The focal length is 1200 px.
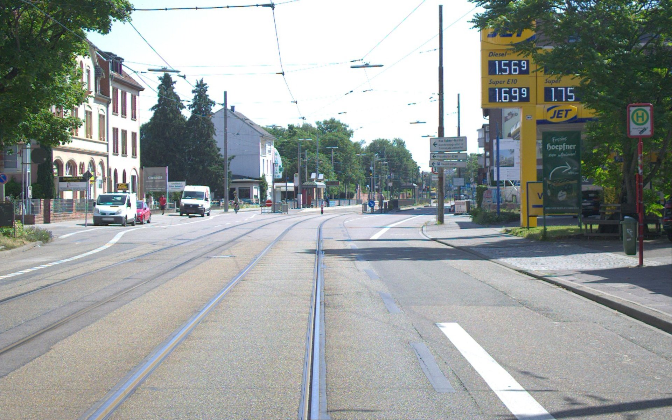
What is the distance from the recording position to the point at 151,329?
46.0 ft

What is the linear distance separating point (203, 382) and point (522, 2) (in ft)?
91.0

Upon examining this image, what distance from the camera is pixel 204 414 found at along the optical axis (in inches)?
332

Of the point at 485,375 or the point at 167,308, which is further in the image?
the point at 167,308

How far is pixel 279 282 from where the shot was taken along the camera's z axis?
70.7 ft

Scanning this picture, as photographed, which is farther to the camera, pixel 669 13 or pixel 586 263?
pixel 669 13

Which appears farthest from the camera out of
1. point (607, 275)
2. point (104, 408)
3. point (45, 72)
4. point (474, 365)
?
point (45, 72)

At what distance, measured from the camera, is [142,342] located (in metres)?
12.8

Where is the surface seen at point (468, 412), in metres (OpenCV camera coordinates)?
(0.97, 1.47, 8.61)

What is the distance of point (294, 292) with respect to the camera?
19.3m

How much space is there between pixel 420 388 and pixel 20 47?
26320mm

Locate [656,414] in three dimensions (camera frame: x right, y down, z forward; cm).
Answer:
(230, 148, 856)

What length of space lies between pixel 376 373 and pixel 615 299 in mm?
7459

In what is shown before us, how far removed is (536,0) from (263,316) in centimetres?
1809

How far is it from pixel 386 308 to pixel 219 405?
25.2 feet

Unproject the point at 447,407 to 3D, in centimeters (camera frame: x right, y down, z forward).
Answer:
(82, 146, 870)

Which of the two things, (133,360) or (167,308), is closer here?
(133,360)

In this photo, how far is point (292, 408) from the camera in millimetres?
8700

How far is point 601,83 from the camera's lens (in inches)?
1489

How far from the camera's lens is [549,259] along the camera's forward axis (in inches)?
1111

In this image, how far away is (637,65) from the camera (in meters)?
31.4

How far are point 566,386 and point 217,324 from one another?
5.86 meters

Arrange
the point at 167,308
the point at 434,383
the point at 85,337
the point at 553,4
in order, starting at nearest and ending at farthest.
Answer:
1. the point at 434,383
2. the point at 85,337
3. the point at 167,308
4. the point at 553,4
